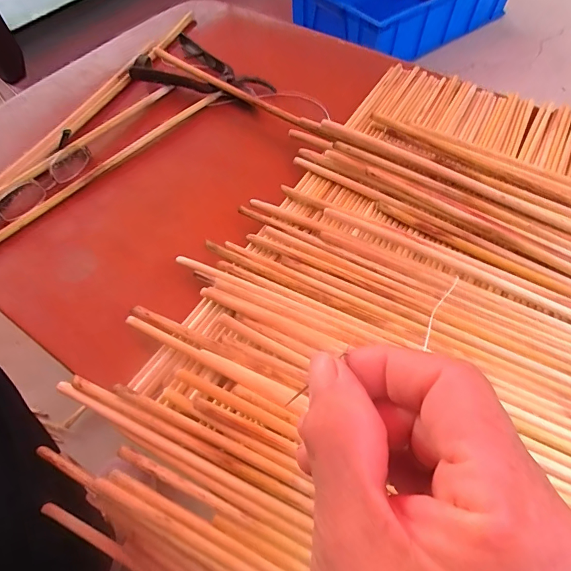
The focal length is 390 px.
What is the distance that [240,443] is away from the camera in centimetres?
27.6

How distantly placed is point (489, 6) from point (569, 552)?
169.7 cm

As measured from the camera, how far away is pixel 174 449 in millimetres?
283

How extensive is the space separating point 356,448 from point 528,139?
503 mm

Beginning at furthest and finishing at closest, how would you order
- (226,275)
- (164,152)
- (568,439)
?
(164,152)
(226,275)
(568,439)

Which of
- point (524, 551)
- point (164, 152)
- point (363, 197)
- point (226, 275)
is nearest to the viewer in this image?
point (524, 551)

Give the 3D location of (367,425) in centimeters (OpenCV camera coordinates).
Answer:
(2.4, 4.1, 11.6)

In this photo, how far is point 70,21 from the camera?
1.250 metres

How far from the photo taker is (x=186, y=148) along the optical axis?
0.483 m

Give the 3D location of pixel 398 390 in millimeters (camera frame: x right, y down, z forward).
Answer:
(35, 33, 124)

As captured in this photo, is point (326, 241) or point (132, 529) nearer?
point (132, 529)

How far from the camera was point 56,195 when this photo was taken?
0.427 metres

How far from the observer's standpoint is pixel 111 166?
0.468 meters

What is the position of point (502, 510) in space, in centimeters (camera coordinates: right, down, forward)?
(4.9, 5.1, 8.9)

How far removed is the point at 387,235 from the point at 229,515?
0.274 m

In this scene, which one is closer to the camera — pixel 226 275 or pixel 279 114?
pixel 226 275

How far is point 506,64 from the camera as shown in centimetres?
125.9

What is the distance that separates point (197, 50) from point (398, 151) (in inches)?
14.01

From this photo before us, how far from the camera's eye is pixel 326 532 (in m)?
0.107

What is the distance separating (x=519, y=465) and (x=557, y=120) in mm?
540

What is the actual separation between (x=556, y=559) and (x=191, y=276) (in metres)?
0.325

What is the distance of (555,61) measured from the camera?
124.6cm
